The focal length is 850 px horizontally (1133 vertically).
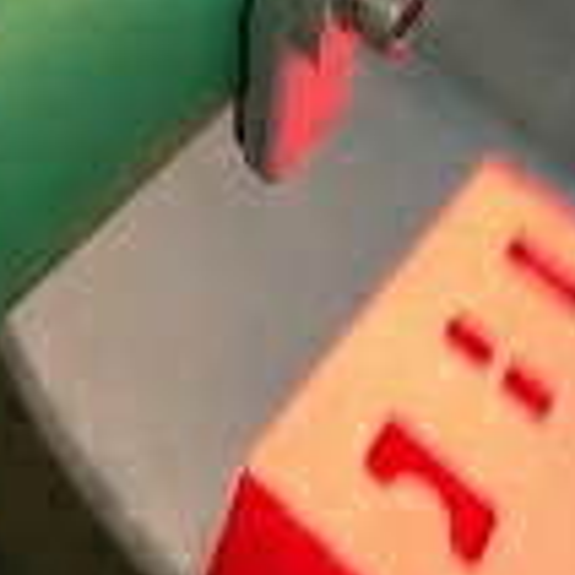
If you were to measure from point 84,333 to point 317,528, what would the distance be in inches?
5.08

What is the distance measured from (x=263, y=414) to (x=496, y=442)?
0.091 metres

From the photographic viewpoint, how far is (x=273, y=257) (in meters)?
0.416

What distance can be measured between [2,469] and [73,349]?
87 mm

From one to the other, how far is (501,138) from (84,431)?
0.353 m

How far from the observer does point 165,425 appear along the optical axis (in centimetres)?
32.9

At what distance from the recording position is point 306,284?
412 millimetres

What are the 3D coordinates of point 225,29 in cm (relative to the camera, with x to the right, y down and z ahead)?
(-0.9, -2.7, 11.9)

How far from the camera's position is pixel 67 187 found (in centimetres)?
10.5

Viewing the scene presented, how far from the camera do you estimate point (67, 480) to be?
9.07 inches

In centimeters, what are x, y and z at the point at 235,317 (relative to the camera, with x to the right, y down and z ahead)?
(-2.4, 1.0, 38.1)

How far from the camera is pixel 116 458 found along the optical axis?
31.1 cm

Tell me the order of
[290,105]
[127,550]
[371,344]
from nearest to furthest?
[290,105]
[127,550]
[371,344]

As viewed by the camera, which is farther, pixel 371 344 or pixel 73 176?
pixel 371 344

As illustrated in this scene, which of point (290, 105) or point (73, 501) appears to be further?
point (73, 501)

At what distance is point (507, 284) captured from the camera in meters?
0.375

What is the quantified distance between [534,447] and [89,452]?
159 mm

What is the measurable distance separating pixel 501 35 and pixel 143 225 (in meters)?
0.293

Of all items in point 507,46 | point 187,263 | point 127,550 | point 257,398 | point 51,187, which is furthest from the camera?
point 507,46

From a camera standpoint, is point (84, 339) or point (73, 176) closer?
point (73, 176)

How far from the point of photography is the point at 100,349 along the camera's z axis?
340 mm

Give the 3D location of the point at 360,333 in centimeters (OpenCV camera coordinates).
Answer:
(2.6, 1.2, 32.2)

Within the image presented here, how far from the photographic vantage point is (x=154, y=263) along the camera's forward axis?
383mm
